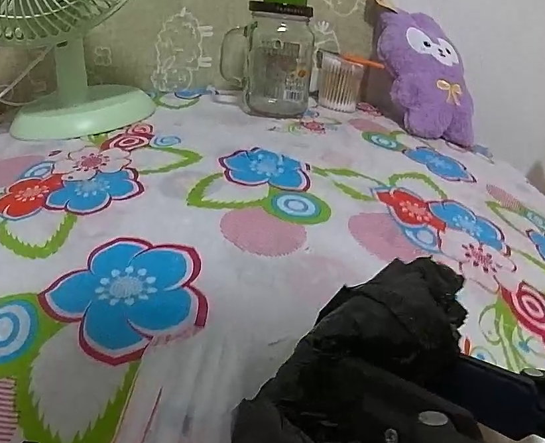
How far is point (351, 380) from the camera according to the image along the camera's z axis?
11.2 centimetres

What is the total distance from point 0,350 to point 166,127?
31.0 centimetres

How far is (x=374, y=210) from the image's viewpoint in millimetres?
307

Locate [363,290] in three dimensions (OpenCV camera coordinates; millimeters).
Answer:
(30, 22, 132)

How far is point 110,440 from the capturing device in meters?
0.12

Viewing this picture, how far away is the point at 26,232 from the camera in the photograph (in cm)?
23.3

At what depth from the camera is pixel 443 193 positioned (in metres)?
0.37

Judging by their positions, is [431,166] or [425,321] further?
[431,166]

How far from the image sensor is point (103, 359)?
6.21 inches

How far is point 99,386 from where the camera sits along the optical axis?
0.477ft

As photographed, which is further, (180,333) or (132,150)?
(132,150)

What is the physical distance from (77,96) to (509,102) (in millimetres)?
751

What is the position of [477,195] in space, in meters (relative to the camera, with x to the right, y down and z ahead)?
(0.212, -0.039, 0.387)

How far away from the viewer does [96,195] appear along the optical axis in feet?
0.92

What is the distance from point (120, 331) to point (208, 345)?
1.65 inches

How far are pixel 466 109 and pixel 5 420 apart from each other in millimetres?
611

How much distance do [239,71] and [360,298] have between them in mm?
521

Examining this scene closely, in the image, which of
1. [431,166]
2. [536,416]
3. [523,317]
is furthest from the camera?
[431,166]

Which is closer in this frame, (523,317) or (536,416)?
(536,416)

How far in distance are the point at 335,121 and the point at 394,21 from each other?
213 millimetres

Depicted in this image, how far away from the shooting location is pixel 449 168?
440 mm

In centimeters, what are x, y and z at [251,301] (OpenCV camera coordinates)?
(-1.0, 4.0, 20.2)

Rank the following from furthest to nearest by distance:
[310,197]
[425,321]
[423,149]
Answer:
[423,149], [310,197], [425,321]
